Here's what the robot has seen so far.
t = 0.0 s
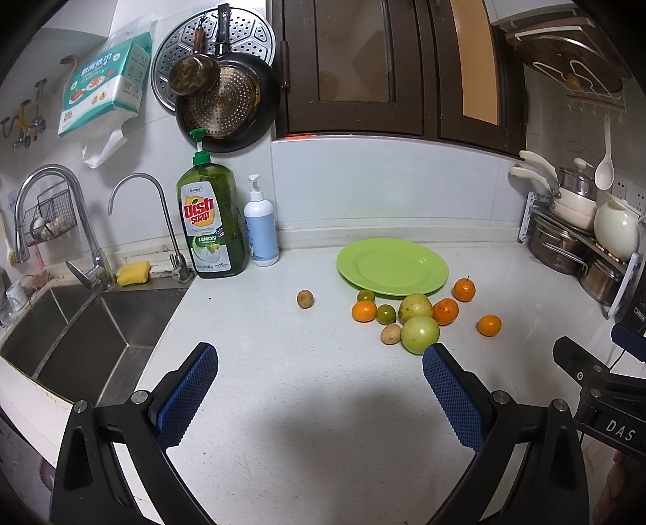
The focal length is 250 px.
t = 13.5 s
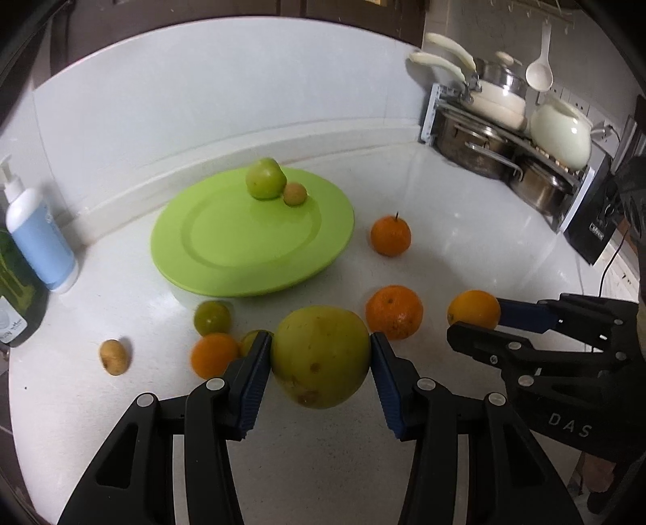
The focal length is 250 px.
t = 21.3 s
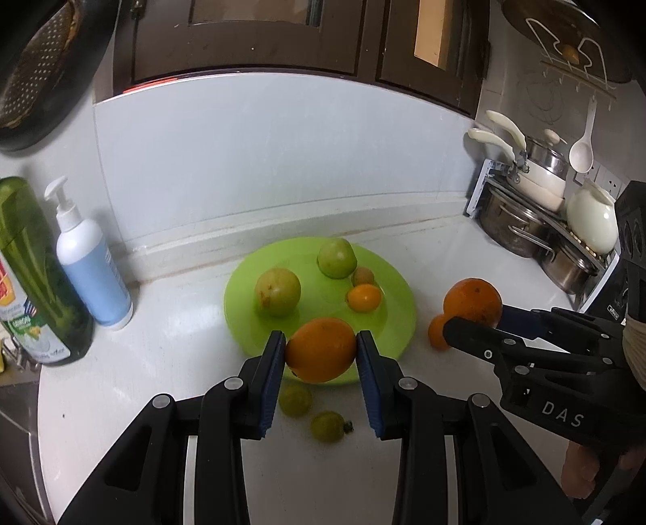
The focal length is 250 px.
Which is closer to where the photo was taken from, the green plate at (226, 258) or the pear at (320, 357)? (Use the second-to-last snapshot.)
pear

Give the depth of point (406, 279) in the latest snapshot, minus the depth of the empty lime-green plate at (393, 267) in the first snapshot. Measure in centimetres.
-13.5

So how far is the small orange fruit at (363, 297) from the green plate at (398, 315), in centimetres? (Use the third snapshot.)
4.7

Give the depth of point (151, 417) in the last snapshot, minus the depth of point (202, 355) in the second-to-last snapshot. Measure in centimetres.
-8.6

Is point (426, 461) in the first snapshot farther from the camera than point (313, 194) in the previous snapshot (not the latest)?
no

